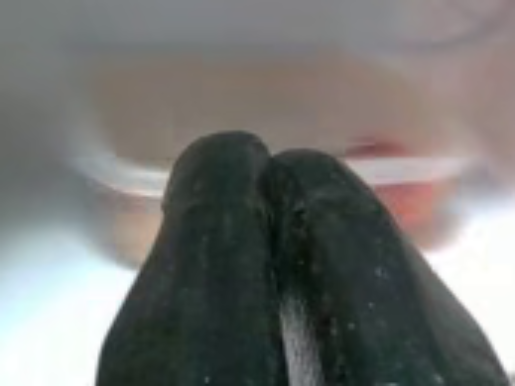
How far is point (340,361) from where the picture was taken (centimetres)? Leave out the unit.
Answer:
6.3
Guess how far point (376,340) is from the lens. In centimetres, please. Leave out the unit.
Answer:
6.3
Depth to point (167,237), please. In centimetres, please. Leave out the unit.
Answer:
7.3
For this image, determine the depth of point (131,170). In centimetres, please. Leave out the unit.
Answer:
30.1
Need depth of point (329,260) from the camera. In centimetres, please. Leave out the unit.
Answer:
6.9
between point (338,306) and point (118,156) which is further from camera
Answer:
point (118,156)
